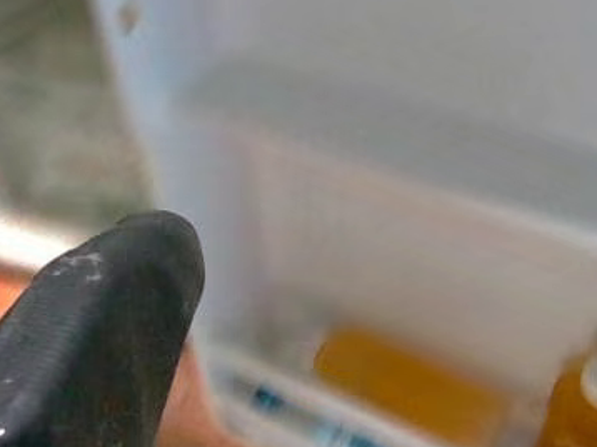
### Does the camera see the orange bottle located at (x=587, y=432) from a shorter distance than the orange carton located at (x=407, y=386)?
Yes

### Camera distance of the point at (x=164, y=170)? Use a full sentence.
The range from the camera to the point at (x=164, y=170) is 0.452 meters.

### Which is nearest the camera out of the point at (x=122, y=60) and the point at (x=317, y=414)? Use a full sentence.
Of the point at (x=122, y=60) and the point at (x=317, y=414), the shallower in depth is the point at (x=122, y=60).

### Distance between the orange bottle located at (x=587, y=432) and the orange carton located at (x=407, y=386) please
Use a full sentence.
In the real scene, the orange bottle located at (x=587, y=432) and the orange carton located at (x=407, y=386) are separated by 0.146 meters, point to point.

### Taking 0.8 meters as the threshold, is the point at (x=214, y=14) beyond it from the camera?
No

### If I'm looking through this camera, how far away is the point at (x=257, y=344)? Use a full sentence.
The distance between the lens and the point at (x=257, y=344) is 0.585 meters.

